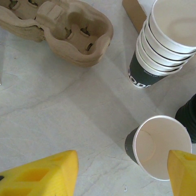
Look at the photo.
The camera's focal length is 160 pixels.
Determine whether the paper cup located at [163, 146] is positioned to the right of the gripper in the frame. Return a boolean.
true
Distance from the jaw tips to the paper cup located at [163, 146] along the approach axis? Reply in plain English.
The approach-axis offset between the TCP and the paper cup located at [163, 146] is 15.9cm.
